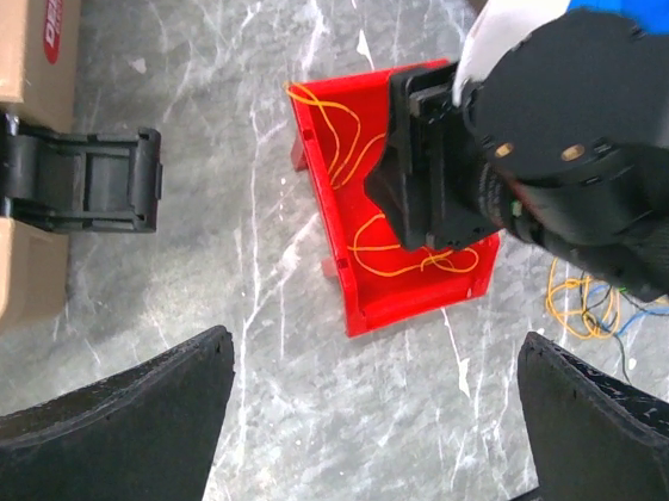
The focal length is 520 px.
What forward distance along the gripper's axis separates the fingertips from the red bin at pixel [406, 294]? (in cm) 16.0
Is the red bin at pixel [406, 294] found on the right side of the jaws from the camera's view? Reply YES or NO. YES
